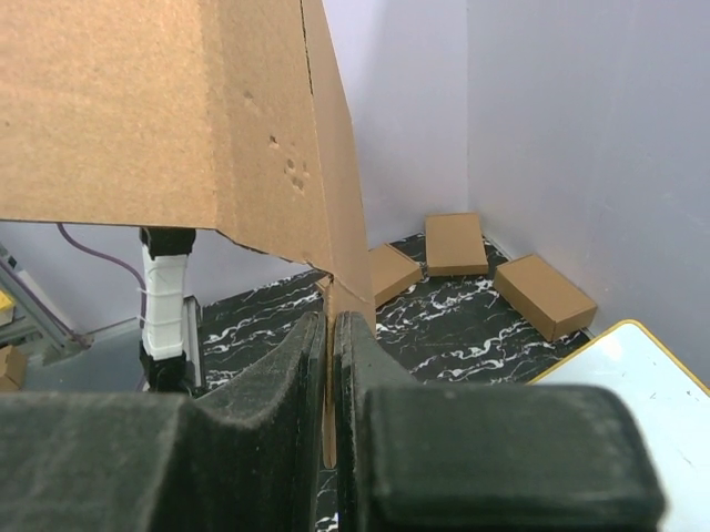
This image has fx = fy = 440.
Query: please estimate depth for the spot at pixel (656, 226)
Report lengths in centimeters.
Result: 63.0
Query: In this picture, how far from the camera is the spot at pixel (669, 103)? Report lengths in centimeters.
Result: 55.5
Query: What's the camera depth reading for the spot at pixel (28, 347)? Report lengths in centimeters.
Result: 101.9
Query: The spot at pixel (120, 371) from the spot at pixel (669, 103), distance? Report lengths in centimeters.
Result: 106.8
